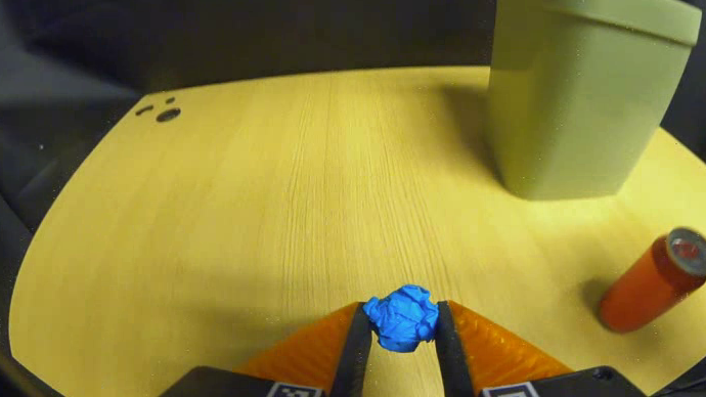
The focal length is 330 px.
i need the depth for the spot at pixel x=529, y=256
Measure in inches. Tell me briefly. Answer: Maybe 11.3 in.
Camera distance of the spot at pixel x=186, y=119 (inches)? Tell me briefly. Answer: Roughly 21.4 in.
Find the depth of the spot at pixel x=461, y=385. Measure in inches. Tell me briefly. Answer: 2.9 in or so.
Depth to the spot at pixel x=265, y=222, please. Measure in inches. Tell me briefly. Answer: 13.8 in, roughly.
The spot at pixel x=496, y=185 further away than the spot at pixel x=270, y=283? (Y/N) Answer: Y
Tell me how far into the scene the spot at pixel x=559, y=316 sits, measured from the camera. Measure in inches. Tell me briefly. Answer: Around 9.1 in.
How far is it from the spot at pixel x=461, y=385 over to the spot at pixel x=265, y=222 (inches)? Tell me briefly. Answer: Around 11.9 in.
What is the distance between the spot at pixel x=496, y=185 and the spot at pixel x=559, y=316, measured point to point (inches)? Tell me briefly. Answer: I get 7.7 in.
